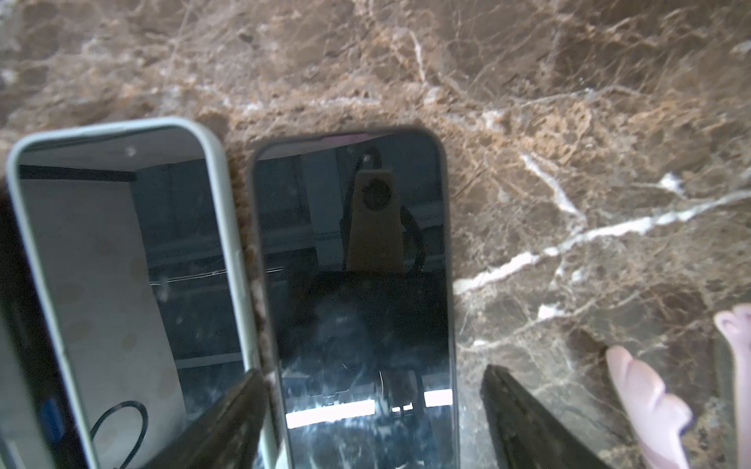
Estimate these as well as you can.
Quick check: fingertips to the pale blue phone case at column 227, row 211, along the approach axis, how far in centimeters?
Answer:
The approach depth from the fingertips to the pale blue phone case at column 227, row 211 is about 2.9 cm.
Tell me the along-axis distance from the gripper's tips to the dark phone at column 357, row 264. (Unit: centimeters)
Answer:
The forward distance from the fingertips along the gripper's axis to the dark phone at column 357, row 264 is 2.9 cm.
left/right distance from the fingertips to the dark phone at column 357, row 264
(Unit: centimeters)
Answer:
Laterally, the dark phone at column 357, row 264 lies away from the gripper tips by 0.6 cm to the left.
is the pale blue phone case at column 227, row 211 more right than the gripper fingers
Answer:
No.
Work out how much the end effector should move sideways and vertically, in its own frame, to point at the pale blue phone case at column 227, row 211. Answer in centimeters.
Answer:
To center the pale blue phone case at column 227, row 211 on the tool axis, the gripper moves 5.4 cm to the left and 5.0 cm up.
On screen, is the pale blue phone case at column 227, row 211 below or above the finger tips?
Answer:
The pale blue phone case at column 227, row 211 appears above the finger tips in the camera image.
